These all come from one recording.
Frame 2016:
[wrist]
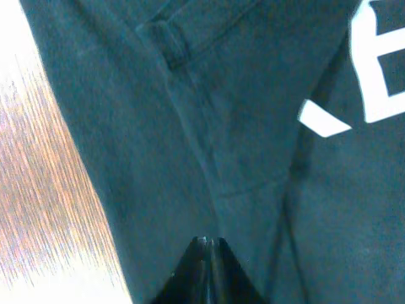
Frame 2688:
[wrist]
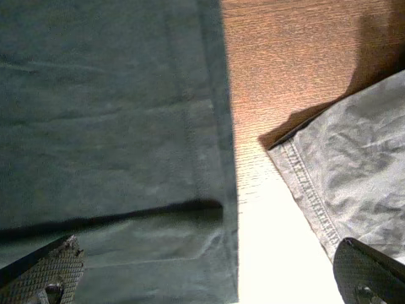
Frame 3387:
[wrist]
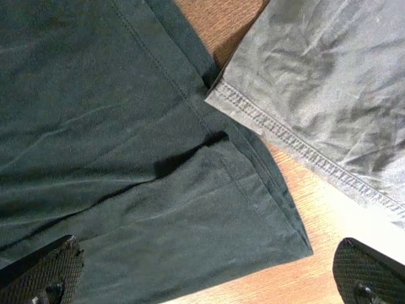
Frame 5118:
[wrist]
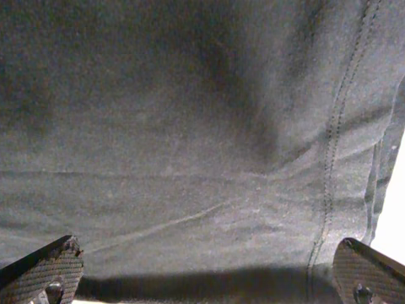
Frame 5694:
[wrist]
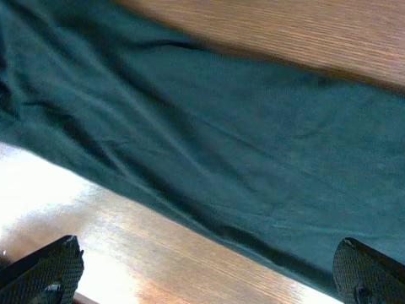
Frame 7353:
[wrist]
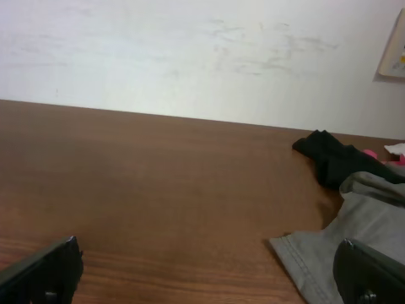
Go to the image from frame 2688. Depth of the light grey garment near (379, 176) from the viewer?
The camera is 9.2 inches from the light grey garment near (379, 176).
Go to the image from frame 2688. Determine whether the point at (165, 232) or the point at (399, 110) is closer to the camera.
The point at (399, 110) is nearer the lens.
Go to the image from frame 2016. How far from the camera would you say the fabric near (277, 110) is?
I'd estimate 6.4 inches.
